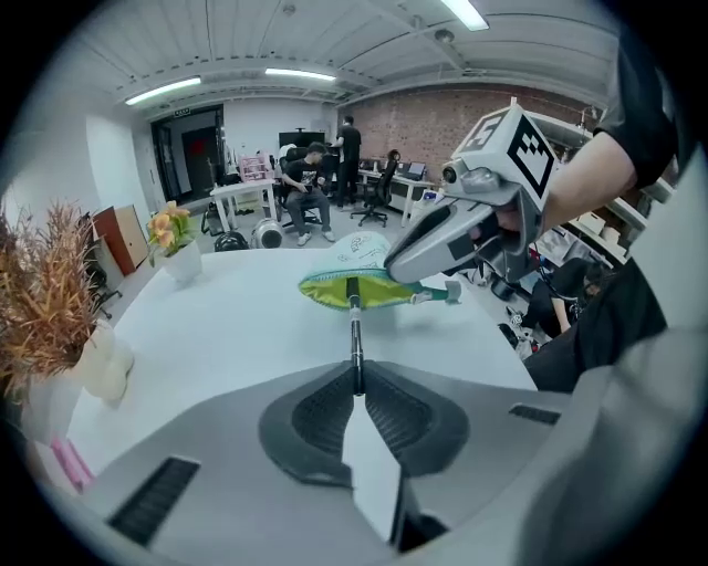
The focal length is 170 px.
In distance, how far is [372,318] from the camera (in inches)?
9.01

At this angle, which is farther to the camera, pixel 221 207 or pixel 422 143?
pixel 422 143

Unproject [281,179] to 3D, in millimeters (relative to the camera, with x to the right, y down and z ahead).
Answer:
(-914, -1290, 1814)

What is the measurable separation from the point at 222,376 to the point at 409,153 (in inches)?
141.27

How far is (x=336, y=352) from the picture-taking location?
18.7 cm

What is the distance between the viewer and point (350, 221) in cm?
259.0

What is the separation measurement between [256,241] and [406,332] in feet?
5.076

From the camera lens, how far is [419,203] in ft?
6.083

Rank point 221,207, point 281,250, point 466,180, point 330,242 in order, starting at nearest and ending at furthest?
point 466,180
point 281,250
point 221,207
point 330,242

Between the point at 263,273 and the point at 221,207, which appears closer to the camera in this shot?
the point at 263,273

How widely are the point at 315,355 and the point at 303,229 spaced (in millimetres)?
1909

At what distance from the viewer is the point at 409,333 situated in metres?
0.212

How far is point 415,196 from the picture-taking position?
2518mm

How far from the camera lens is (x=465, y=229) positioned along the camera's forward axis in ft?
0.331

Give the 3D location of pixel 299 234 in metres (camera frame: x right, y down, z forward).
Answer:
(-0.656, -0.560, 1.901)

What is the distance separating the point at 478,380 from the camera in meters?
0.158

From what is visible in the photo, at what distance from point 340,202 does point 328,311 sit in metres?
3.234

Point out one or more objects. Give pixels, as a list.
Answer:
- pouch (364, 290)
